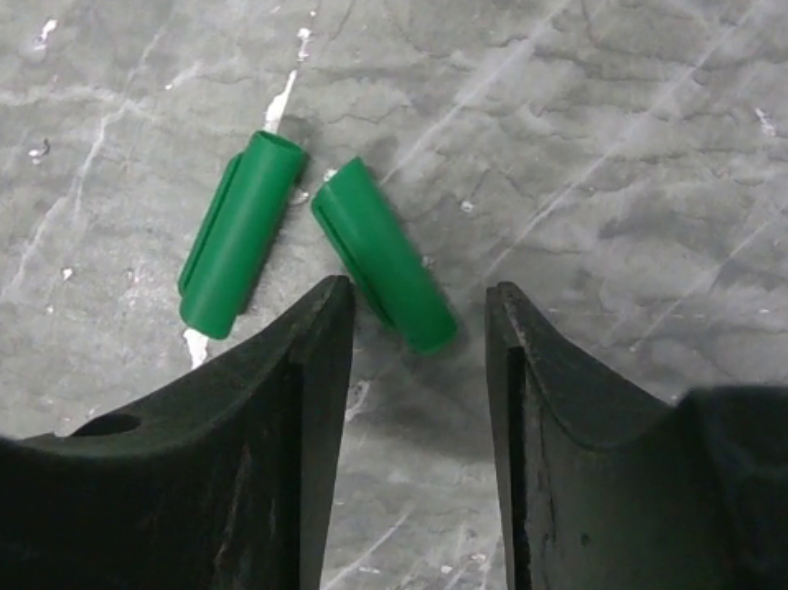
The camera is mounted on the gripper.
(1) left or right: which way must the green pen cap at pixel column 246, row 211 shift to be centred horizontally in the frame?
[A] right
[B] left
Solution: A
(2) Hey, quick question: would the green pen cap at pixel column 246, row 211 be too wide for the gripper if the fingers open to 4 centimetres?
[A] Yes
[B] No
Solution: B
